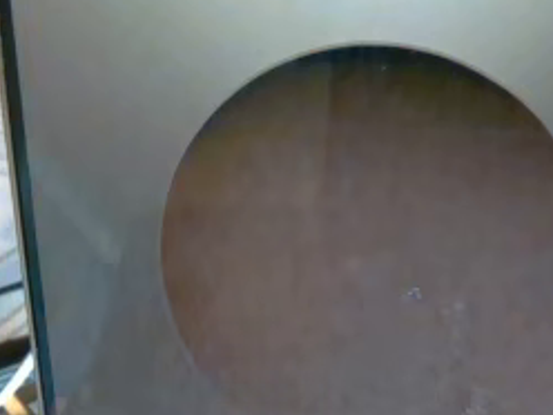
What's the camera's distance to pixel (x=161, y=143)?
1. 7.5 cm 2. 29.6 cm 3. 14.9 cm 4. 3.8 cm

1.

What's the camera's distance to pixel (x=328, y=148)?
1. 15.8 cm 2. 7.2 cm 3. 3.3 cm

2.

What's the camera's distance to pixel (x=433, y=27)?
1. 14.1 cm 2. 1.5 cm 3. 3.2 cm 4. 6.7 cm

4.

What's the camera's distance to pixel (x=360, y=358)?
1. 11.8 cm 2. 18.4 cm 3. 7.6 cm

3.

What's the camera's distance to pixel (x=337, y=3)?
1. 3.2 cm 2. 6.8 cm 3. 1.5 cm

2.

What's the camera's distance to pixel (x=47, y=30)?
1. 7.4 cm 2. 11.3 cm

1.

